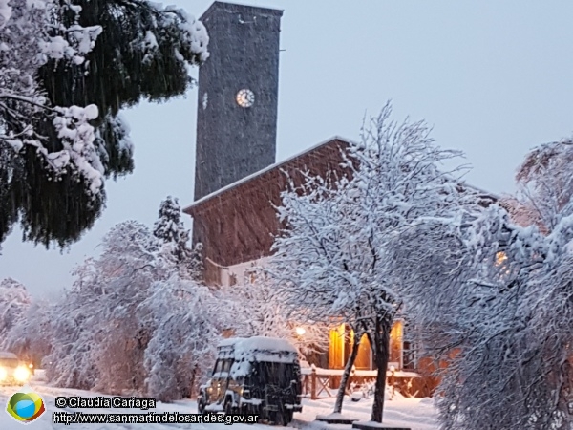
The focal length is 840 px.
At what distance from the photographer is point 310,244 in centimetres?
2353

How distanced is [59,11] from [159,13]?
165 cm

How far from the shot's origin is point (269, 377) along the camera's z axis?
72.4ft

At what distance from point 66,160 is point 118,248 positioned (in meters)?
29.6

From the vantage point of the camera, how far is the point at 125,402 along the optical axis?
23.5 meters

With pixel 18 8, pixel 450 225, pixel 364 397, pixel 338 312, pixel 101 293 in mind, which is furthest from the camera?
pixel 101 293

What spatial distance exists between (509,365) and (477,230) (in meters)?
2.09

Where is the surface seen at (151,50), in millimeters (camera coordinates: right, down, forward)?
(-1711, -2085, 10688)

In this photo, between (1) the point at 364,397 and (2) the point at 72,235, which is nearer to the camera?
(2) the point at 72,235

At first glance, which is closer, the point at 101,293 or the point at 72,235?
the point at 72,235

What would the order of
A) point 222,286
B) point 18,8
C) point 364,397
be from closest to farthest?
point 18,8
point 364,397
point 222,286

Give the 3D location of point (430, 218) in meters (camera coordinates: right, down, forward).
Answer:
(2.27, 0.05, 13.35)

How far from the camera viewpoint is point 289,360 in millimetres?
22750

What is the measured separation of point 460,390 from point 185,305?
2041cm

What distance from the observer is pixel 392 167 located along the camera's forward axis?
23.1 metres

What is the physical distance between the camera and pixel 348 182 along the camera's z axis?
1001 inches

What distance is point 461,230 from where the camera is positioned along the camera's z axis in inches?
513

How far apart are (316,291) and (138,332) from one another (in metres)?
13.9

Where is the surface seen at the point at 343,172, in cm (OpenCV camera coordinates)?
(255, -191, 3788)

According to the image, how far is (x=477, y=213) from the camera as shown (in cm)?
1343

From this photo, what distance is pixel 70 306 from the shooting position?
40375mm

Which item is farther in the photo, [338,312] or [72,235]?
[338,312]

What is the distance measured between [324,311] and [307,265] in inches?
55.3
